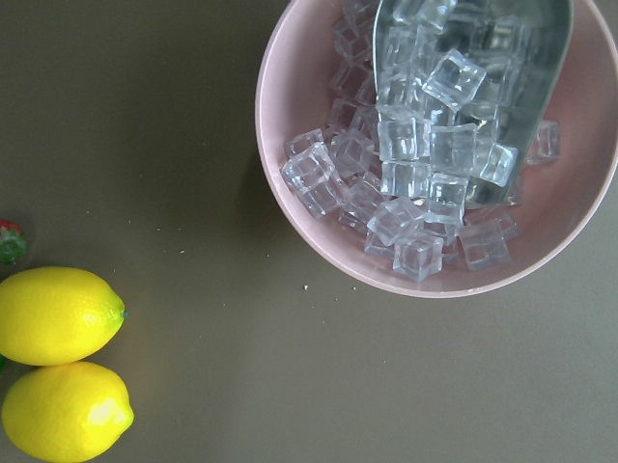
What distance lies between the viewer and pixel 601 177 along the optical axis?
0.243 meters

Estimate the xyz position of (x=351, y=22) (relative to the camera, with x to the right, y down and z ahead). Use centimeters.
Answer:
(2.6, -12.7, 27.3)

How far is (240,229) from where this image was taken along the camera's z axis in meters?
0.338

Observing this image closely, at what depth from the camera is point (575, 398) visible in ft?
1.124

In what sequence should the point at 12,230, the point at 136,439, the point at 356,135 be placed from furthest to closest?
the point at 136,439, the point at 12,230, the point at 356,135

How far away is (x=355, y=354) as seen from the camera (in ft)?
1.125

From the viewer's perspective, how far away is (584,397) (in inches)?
13.48

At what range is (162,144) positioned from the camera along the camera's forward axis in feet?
1.100

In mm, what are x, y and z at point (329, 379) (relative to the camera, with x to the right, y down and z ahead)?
(15, 115, 344)

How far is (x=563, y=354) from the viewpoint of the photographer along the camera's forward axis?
34.1cm

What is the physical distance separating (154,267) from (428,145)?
0.720 ft

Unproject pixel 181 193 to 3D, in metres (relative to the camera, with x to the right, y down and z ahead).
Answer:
(-0.098, -0.028, 0.337)

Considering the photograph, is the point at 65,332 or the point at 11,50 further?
the point at 11,50

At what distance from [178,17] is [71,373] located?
0.869ft

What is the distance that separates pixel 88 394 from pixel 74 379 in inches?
0.57

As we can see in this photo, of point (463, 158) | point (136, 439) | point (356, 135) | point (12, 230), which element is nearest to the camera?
point (463, 158)

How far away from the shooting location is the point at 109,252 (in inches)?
13.40

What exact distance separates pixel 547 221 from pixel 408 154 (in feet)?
0.305

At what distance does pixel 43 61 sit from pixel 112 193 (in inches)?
4.36

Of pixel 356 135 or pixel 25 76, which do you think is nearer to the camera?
pixel 356 135

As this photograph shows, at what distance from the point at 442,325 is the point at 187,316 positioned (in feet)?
0.640

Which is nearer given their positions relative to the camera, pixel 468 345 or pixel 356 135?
pixel 356 135

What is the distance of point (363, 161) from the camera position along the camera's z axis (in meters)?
0.278
